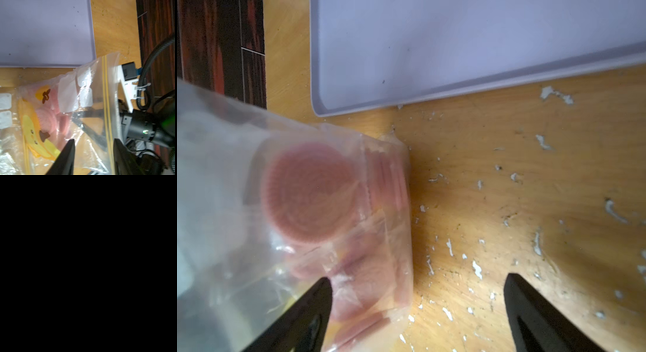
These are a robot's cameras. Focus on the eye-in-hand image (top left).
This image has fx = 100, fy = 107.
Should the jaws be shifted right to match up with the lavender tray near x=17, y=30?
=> no
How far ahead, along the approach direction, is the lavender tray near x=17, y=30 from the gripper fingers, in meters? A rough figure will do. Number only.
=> 0.17
